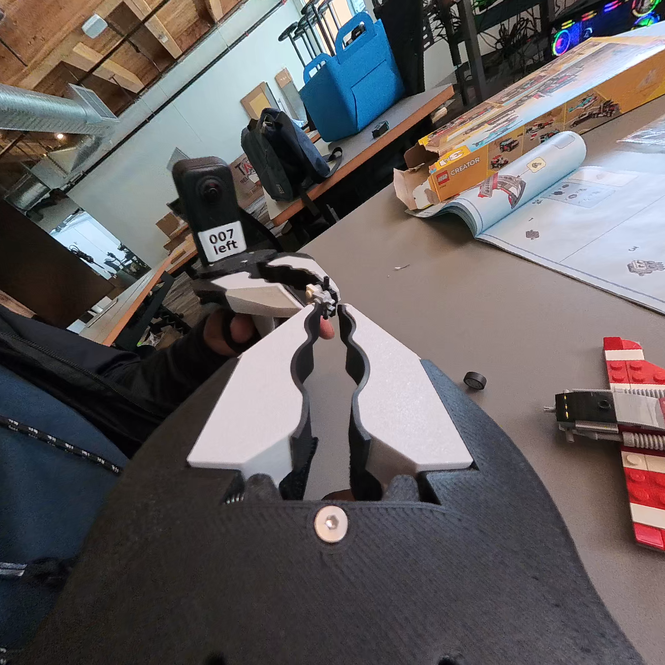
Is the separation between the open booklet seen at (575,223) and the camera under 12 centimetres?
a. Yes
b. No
b.
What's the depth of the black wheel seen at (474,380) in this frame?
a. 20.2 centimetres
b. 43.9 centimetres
a.
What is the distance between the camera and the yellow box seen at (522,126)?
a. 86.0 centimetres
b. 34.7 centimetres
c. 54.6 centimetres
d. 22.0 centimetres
b.
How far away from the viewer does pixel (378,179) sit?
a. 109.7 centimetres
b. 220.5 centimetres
a.
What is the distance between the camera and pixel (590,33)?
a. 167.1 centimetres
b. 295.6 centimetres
a.
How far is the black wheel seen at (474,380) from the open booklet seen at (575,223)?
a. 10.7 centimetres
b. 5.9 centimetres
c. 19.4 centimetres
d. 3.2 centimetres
c.
